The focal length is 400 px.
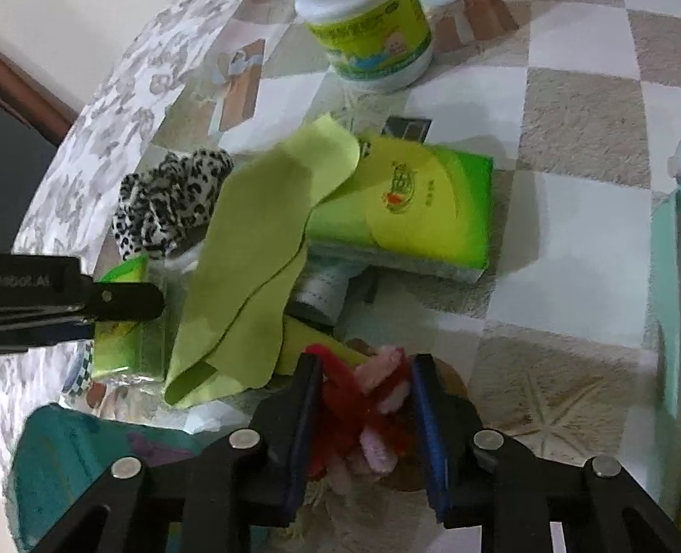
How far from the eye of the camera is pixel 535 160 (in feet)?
0.505

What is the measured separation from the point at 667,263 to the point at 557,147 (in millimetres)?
77

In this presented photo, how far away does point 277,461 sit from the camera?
7.6 cm

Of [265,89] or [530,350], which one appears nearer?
[530,350]

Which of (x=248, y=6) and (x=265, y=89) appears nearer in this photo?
(x=265, y=89)

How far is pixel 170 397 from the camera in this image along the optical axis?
0.609ft

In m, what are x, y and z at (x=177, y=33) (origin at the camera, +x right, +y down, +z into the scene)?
(-0.205, -0.294, 0.390)

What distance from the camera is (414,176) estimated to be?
5.44 inches

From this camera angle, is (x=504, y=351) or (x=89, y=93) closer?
(x=504, y=351)

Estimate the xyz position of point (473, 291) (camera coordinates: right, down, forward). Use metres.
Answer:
(0.052, 0.006, 0.148)

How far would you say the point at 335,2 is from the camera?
14.7 cm

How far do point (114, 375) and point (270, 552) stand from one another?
0.118 meters

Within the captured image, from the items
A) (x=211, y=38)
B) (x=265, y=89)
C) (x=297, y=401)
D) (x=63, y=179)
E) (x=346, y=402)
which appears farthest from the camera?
(x=63, y=179)

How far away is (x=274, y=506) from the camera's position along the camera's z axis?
6.7cm

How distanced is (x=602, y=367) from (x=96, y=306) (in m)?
0.212

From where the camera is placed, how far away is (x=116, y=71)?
448 mm

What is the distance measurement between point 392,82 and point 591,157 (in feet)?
0.361

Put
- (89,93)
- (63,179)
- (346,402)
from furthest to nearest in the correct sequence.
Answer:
(89,93), (63,179), (346,402)

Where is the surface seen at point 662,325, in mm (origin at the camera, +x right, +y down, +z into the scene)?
(108, 18, 100)

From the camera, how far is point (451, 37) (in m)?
0.200

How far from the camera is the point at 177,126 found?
261mm

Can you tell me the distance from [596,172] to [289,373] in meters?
0.153

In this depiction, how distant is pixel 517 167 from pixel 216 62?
0.816ft
